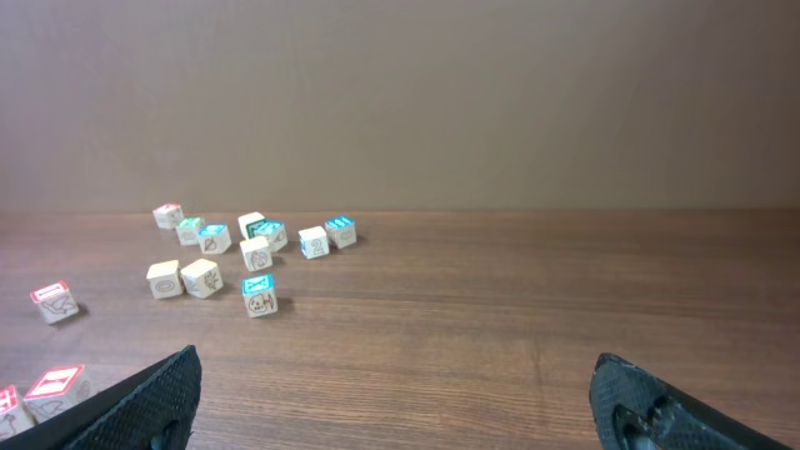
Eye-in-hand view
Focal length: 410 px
Prompt: If we only count the gripper's forward direction, how far is the red-lettered wooden cube at 20,420 from the fingertips?
(A) 14 cm
(B) 30 cm
Response: (A) 14 cm

Prompt: What is the depth gap between the gripper fingertips and the small wooden cube at 63,388, along the approach direction only?
(A) 15 cm
(B) 22 cm
Response: (A) 15 cm

Prompt: which direction should the robot hand go, and how much, to face the small wooden cube at 63,388 straight on
(A) 25 cm right; 17 cm up
(B) 25 cm left; 17 cm up
(C) 25 cm right; 17 cm down
(D) 25 cm left; 17 cm down
Response: (D) 25 cm left; 17 cm down

Prompt: How far above or below the gripper's pointing line does the red-lettered wooden cube at 20,420 sit in the in-hand camera?
(A) 18 cm down
(B) 18 cm up
Response: (A) 18 cm down

Prompt: Is the red-lettered wooden cube at 20,420 left or right of the robot hand?
(A) left
(B) right
Response: (A) left

